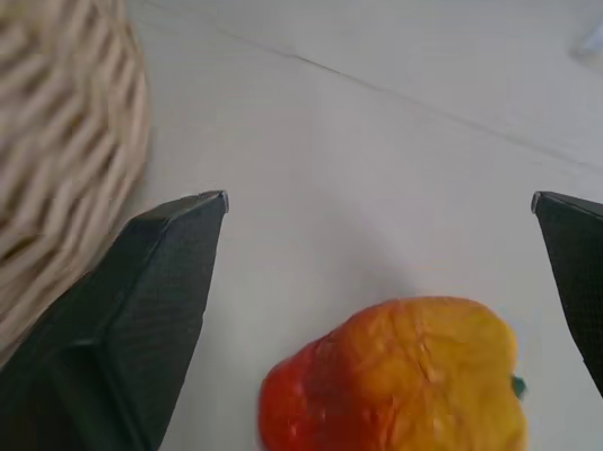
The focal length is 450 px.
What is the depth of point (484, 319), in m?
0.120
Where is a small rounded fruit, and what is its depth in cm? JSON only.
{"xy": [395, 377], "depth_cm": 10.6}
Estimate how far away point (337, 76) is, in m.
0.231
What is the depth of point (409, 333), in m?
0.114
